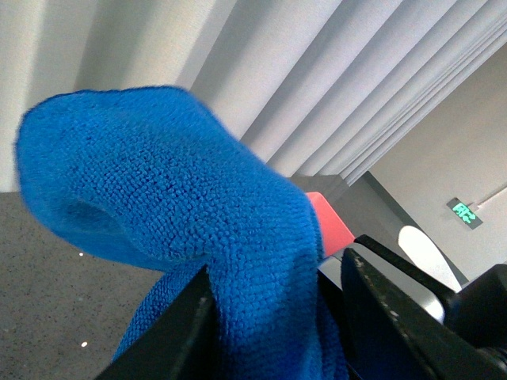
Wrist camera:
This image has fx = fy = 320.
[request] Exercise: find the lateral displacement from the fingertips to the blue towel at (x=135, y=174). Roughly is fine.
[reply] left by 4cm
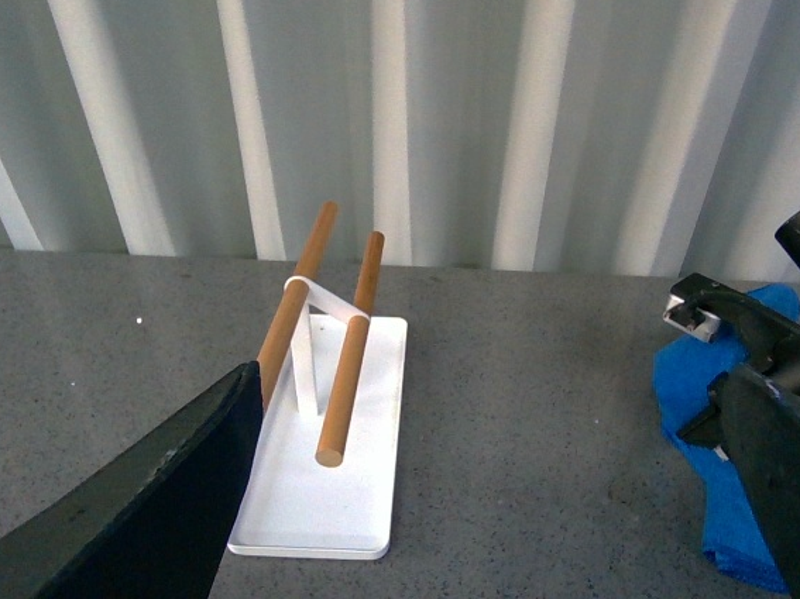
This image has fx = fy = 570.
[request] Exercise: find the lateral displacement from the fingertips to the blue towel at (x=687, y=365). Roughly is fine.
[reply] right by 18cm
